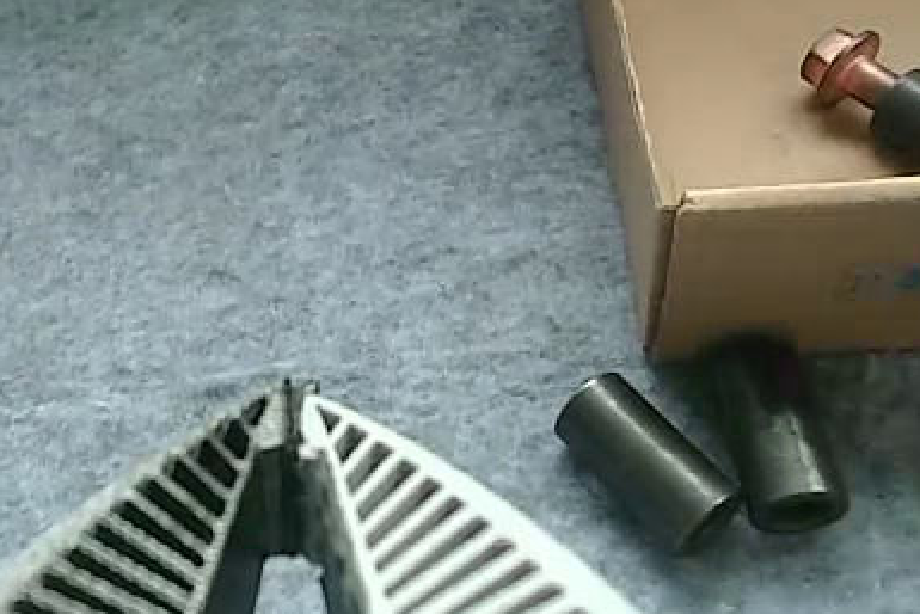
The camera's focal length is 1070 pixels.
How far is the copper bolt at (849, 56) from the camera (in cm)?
25.0
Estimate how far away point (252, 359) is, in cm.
24.9
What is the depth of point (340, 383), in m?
0.242
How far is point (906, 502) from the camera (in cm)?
20.7
